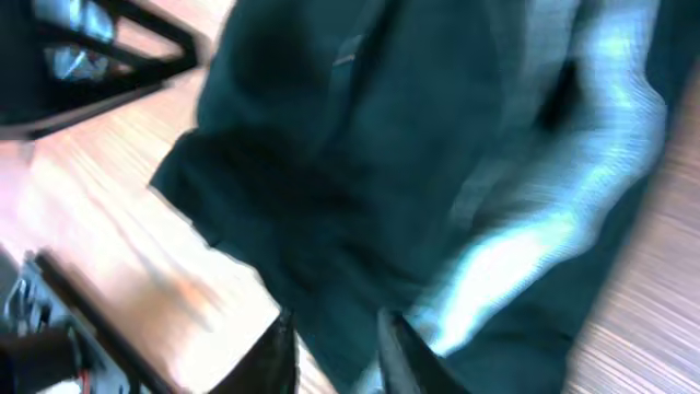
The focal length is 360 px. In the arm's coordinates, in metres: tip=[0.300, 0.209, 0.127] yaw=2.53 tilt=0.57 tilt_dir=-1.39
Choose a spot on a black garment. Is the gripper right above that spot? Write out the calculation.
Black garment: at (341, 140)
Where the gripper would land: (439, 246)
Error right in the image ≈ -0.066 m
Error up in the image ≈ 0.067 m
Image right, in the arm's axes = (cos(yaw), sin(yaw)) = (cos(2.53), sin(2.53)) = (-0.819, 0.574)
Image up, in the arm's axes = (-sin(yaw), cos(yaw)) = (-0.574, -0.819)
Move = error right * image right + error up * image up = -0.066 * (-0.819, 0.574) + 0.067 * (-0.574, -0.819) = (0.016, -0.093) m
Goal = tip + move = (0.300, 0.209) + (0.016, -0.093) = (0.316, 0.116) m
Length of the move = sqrt(0.016^2 + (-0.093)^2) = 0.094 m
Lined up (within 0.02 m)? 0.094 >= 0.02, so no
